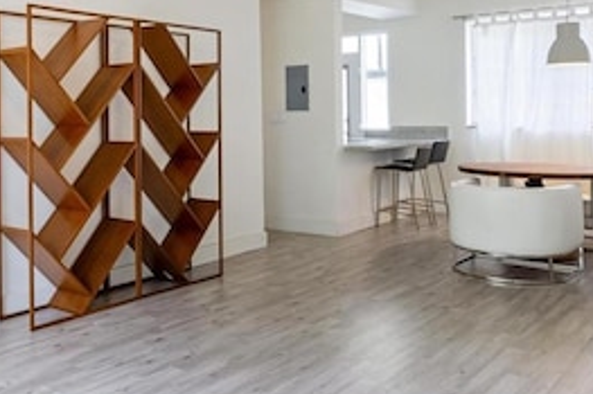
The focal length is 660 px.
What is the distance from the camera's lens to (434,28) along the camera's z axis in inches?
308

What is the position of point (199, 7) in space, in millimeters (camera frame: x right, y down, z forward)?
(-775, -1500, 5109)

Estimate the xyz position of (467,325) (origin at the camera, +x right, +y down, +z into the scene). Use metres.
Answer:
(0.90, 0.69, 3.96)

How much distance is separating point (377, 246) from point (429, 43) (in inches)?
113

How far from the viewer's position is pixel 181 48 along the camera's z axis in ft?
16.4

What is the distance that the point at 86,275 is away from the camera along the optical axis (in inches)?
158

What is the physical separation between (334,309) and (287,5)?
3557mm

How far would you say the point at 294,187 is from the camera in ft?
22.3

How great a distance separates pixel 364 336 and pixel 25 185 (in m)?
2.13

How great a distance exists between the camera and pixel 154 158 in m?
4.78

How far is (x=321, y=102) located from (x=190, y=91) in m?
2.04

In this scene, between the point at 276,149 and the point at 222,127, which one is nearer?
the point at 222,127

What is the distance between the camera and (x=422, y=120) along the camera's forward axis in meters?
7.99

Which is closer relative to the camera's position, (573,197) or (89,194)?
(89,194)

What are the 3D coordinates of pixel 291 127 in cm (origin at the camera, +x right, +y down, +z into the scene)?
(-8, -71, 672)

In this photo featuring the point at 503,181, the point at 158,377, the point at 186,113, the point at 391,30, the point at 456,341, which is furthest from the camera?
the point at 391,30

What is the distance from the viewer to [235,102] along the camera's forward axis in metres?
5.57

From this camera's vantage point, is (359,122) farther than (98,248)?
Yes

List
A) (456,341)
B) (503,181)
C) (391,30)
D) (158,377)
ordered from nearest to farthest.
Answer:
(158,377), (456,341), (503,181), (391,30)

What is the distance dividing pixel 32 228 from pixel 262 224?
8.93 feet

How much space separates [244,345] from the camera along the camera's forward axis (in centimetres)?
349

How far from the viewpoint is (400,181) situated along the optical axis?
777 centimetres

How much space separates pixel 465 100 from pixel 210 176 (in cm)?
355
